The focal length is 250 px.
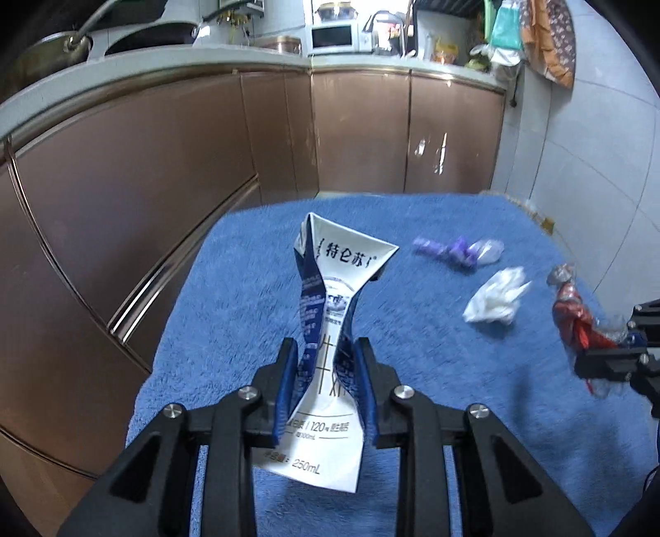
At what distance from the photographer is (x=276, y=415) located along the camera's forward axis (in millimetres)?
71

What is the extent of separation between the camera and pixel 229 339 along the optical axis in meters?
0.230

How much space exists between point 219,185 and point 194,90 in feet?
0.771

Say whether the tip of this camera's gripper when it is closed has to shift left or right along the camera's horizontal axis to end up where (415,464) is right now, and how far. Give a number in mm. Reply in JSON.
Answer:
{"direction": "right", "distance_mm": 22}

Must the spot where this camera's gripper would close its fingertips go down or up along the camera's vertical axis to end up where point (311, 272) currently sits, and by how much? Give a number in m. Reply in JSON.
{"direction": "up", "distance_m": 0.038}

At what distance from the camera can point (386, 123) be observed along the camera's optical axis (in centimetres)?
98.5

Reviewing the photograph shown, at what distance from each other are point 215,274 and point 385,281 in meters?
0.209

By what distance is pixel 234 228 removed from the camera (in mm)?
375

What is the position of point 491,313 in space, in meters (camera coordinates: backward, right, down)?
(-0.204, 0.157, 0.034)

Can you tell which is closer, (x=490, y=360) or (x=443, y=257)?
(x=490, y=360)

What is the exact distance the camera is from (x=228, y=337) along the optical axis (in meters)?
0.232

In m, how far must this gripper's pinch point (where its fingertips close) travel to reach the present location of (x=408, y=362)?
0.108

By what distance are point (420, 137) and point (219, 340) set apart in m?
1.174

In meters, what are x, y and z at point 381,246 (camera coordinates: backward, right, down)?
(-0.132, 0.029, -0.016)

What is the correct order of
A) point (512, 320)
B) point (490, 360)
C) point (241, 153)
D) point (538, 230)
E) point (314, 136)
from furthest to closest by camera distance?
point (314, 136) > point (241, 153) > point (538, 230) > point (512, 320) > point (490, 360)

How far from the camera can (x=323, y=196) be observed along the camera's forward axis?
4.397 feet

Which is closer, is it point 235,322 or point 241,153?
point 235,322

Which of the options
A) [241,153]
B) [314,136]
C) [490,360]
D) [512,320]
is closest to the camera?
[490,360]

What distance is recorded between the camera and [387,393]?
0.258 feet

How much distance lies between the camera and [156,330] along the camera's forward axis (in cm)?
38.2

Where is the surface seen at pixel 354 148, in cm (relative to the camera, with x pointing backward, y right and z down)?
(-111.0, 13.4, -62.4)

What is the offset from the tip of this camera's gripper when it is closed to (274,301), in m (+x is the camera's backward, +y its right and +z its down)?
(-0.133, -0.056, -0.009)

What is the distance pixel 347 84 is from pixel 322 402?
1220 mm

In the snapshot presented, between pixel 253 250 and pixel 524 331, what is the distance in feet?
1.141

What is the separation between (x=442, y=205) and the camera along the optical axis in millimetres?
393

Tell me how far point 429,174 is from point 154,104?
1171 millimetres

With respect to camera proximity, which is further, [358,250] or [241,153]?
[241,153]
